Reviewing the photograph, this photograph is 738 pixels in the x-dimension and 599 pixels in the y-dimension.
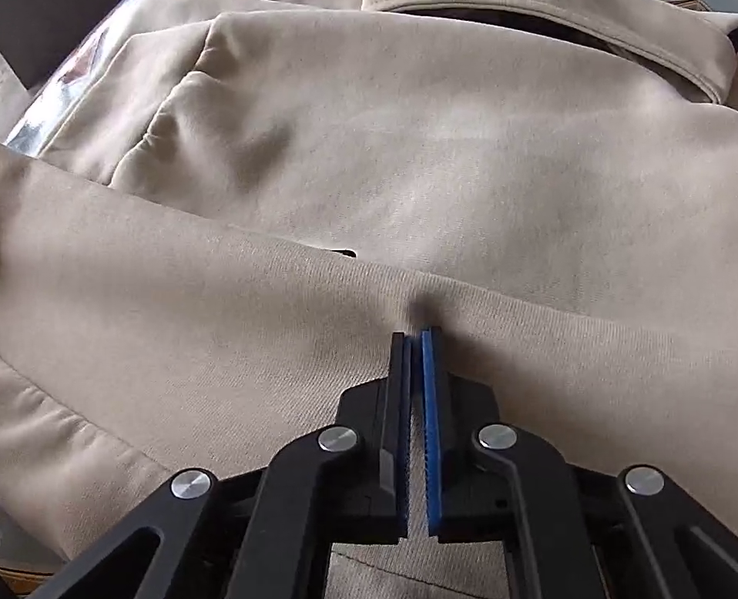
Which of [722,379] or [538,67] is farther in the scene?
[538,67]

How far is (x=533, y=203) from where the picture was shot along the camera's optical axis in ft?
0.516

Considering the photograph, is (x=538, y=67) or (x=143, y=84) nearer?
(x=538, y=67)

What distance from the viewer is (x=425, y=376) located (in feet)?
0.344

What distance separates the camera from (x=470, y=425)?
0.297 ft

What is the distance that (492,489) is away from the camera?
7.5 cm

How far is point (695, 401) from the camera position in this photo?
10.9 cm

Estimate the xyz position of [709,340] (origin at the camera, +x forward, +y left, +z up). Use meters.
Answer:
(0.117, -0.102, -0.016)

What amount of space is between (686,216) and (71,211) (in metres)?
0.245

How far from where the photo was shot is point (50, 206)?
0.571ft

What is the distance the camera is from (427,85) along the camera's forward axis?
7.32 inches

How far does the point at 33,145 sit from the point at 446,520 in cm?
30.3

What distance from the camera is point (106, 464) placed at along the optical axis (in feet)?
0.422

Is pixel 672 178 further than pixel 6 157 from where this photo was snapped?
No

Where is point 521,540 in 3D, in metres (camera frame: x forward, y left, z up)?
(0.060, -0.021, -0.036)

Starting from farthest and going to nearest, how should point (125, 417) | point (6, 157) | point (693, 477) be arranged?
point (6, 157)
point (125, 417)
point (693, 477)

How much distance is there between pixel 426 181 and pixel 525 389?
0.086 m

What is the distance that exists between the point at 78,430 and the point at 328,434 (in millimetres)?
107

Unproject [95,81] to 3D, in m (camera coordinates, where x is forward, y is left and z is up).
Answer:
(0.226, 0.167, 0.121)

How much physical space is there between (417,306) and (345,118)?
0.330 ft

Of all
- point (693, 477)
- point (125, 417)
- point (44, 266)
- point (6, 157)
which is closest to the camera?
point (693, 477)

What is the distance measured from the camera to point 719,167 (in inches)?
5.70

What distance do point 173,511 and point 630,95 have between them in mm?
210
